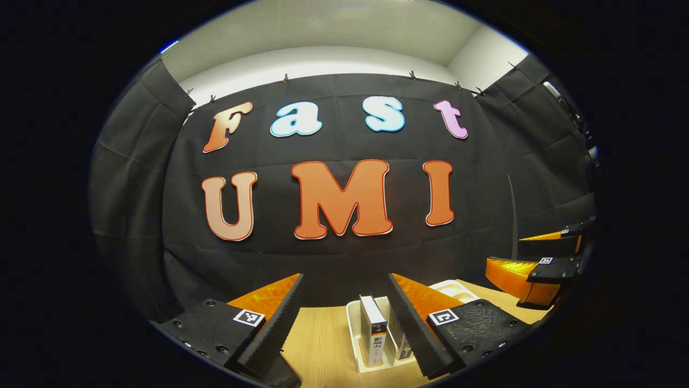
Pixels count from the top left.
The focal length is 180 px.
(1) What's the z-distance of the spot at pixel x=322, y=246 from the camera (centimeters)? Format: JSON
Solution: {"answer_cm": 64.0}
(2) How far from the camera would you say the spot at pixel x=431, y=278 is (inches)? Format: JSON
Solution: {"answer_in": 25.6}
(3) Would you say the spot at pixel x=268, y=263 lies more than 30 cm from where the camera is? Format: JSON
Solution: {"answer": true}
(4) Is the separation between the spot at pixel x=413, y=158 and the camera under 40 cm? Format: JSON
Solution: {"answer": false}
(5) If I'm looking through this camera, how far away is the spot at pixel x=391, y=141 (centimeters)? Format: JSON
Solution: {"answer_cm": 68.3}
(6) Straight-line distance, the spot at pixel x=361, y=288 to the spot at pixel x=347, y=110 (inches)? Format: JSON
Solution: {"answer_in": 35.4}
